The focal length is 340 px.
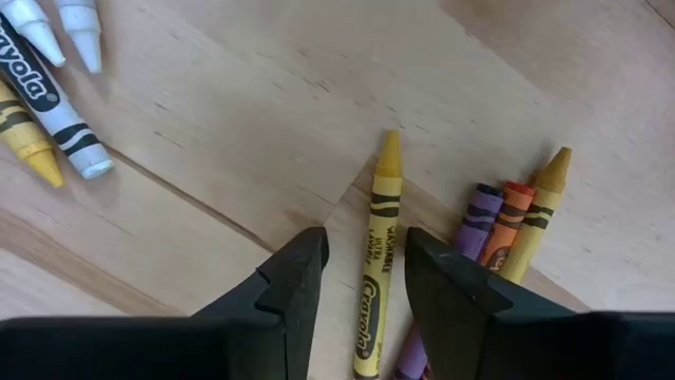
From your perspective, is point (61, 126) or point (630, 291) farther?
point (630, 291)

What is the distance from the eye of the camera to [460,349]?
7.0 centimetres

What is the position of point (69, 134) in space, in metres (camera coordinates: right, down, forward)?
(-0.071, -0.014, 0.090)

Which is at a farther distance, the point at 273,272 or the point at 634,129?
the point at 634,129

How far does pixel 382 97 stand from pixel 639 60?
0.08 metres

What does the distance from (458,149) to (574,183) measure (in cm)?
4.1

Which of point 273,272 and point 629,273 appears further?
point 629,273

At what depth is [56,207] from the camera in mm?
101

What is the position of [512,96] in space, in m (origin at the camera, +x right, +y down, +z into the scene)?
(0.053, -0.027, 0.102)

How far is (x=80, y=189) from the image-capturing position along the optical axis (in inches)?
3.95

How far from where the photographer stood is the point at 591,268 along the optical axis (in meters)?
0.12

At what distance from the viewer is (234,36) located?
0.09m

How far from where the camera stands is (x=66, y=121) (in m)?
0.09

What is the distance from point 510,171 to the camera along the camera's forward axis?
107 mm

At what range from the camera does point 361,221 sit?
0.354 feet

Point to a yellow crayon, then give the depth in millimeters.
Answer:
(377, 253), 104 millimeters

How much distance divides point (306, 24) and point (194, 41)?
0.102 feet

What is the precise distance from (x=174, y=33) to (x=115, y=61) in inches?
0.72

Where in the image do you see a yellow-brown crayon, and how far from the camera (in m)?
(531, 230), 0.104 m
